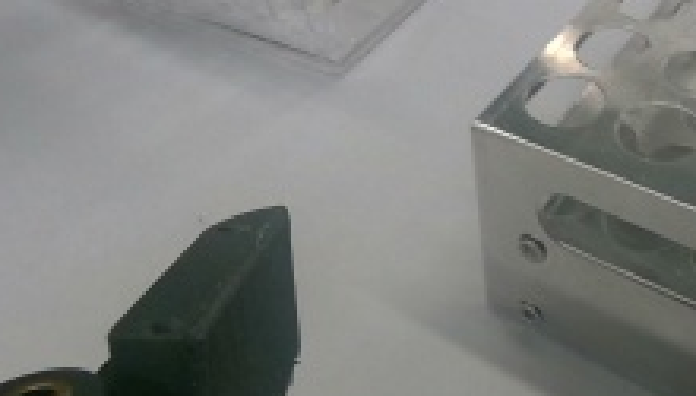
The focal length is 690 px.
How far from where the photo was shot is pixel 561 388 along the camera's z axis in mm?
187

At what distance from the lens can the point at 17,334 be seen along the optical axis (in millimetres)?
244

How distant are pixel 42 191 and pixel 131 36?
0.10m

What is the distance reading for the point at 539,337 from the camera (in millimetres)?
200

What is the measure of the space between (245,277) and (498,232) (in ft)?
0.36

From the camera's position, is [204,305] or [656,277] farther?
[656,277]

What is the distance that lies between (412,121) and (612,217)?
0.14 meters

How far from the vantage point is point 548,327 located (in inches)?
7.71

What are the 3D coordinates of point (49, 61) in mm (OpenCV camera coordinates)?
(-140, -64, 361)

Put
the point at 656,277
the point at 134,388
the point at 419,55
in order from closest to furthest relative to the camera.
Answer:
1. the point at 134,388
2. the point at 656,277
3. the point at 419,55

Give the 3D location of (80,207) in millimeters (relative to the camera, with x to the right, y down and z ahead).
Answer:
(-100, 5, 283)

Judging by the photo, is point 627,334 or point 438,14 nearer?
point 627,334

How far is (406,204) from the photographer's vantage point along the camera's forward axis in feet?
0.82

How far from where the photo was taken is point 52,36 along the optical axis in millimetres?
378

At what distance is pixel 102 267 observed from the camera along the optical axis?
10.15 inches

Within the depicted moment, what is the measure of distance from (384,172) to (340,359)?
8.0 cm

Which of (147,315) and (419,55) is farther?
(419,55)

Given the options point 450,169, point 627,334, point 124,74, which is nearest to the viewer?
point 627,334

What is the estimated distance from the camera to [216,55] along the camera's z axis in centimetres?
33.9

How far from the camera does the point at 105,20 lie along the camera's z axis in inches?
14.93

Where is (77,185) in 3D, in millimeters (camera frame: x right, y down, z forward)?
(-104, -4, 292)

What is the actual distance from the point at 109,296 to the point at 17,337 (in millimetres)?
31

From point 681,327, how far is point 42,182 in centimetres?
24.9
